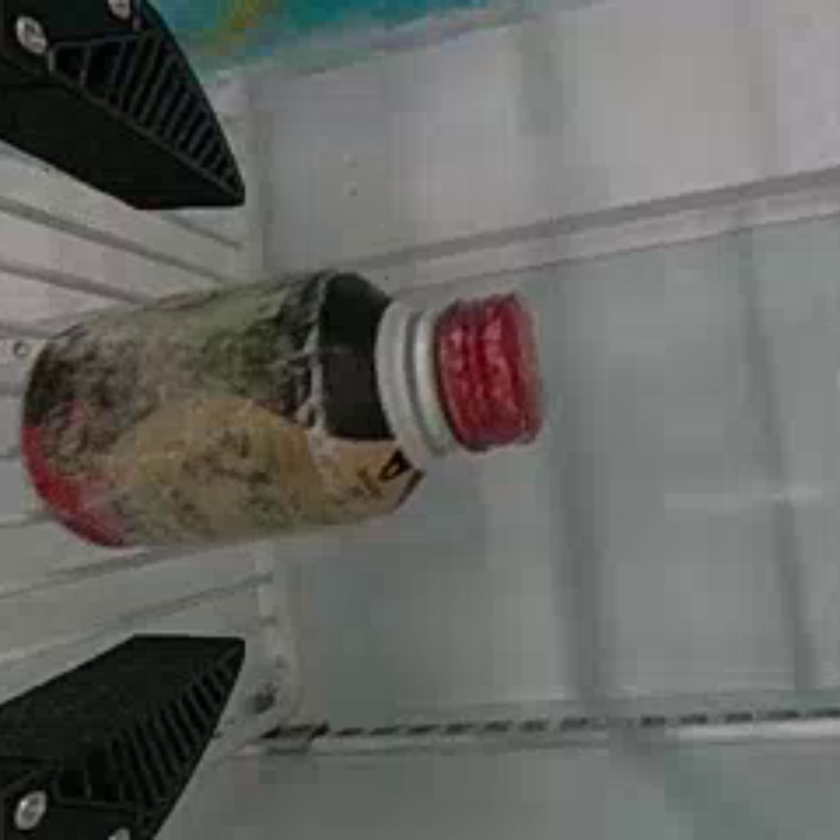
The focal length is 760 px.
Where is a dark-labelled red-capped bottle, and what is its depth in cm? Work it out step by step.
Location: (246, 411)
Edge pixels: (22, 447), (537, 366)
Apparent span = sqrt((537 - 22)^2 + (447 - 366)^2) = 521 px
Physical span: about 12.9 cm
Distance from the camera = focal length * physical span / apparent span = 760 * 12.9 / 521 = 18.8 cm
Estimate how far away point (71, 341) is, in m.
0.196
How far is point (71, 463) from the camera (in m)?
0.184
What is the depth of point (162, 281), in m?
0.295
